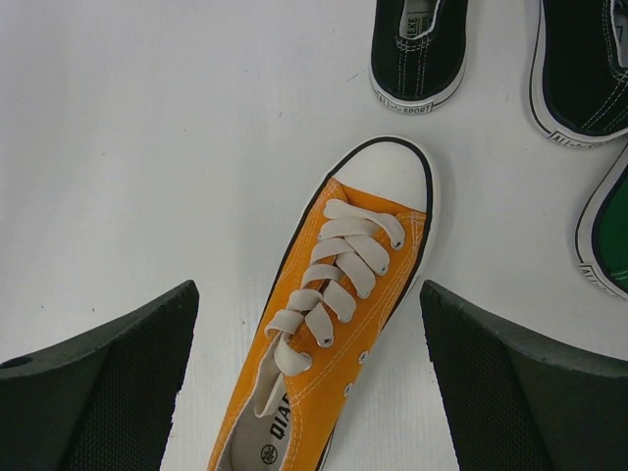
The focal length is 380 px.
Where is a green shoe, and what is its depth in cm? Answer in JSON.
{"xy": [602, 225], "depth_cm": 20.3}
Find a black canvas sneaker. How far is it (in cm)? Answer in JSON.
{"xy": [419, 36], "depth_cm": 20.2}
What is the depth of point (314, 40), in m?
0.307
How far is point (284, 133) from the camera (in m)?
0.298
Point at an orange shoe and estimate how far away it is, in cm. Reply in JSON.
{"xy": [363, 239], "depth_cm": 21.4}
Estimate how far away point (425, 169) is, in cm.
22.4
